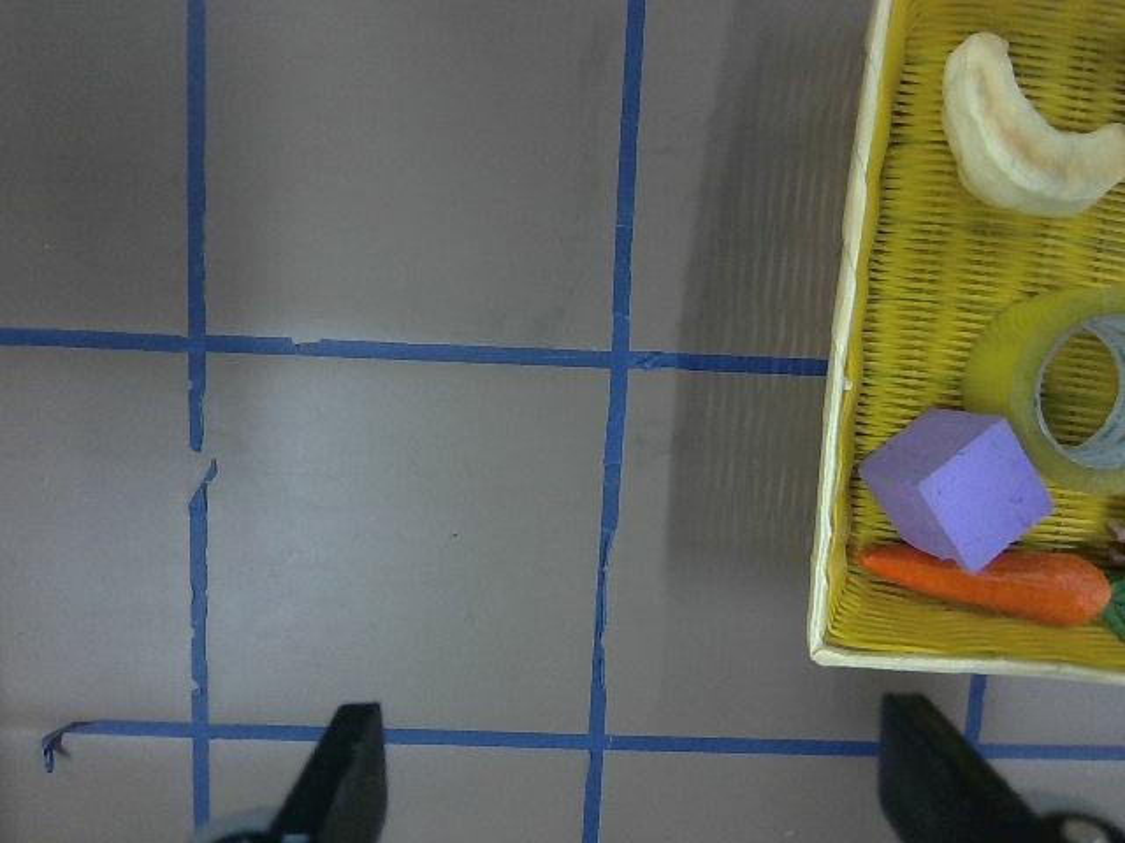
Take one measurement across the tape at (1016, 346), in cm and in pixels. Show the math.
Physical size ≈ 9.9 cm
Edges: (1044, 294), (1044, 475)
Size in the image = 475 − 294 = 181 px
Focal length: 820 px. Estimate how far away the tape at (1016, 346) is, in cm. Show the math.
Distance = focal length × physical size ÷ size in the image = 820 × 9.9 ÷ 181 = 44.9 cm
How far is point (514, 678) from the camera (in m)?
0.498
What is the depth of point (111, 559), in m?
0.484
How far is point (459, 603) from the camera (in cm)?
49.2
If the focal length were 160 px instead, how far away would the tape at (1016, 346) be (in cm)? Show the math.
Distance = focal length × physical size ÷ size in the image = 160 × 9.9 ÷ 181 = 8.8 cm
